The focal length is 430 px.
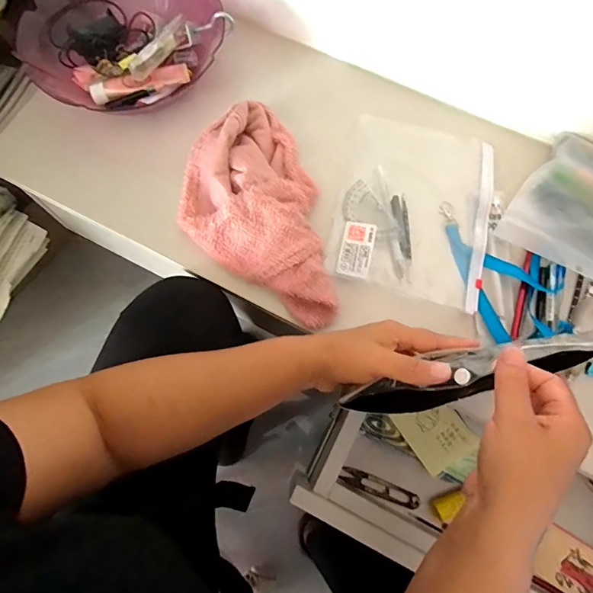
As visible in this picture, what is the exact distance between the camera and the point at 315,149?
0.587 metres

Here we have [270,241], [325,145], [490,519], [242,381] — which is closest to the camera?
[490,519]

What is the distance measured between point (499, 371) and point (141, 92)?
0.530 m

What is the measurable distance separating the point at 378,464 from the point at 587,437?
18.14 inches

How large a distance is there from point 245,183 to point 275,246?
8.0 cm

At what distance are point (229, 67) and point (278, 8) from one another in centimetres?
20.0

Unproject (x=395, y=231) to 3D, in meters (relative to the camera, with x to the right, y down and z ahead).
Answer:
(0.114, -0.076, 0.495)

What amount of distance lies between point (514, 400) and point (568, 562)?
405 millimetres

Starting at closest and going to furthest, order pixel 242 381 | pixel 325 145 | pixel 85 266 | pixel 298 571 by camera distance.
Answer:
1. pixel 242 381
2. pixel 325 145
3. pixel 298 571
4. pixel 85 266

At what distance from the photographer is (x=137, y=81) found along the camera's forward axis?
0.559m

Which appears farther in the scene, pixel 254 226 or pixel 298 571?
pixel 298 571

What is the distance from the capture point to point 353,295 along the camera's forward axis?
48.6cm

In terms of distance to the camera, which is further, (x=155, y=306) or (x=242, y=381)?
(x=155, y=306)

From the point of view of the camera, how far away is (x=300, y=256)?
18.22 inches

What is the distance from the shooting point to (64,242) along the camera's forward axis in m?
1.025

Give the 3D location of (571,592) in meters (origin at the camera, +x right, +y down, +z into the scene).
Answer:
(0.338, 0.365, 0.526)

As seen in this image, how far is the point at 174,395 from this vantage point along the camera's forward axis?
36.4cm

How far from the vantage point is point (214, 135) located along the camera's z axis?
50.9 cm

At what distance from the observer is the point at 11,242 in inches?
31.38

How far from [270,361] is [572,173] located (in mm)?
414

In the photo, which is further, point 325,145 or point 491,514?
point 325,145

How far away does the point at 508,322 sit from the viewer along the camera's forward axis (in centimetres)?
46.9

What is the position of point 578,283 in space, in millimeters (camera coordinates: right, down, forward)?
(324, -14, 490)
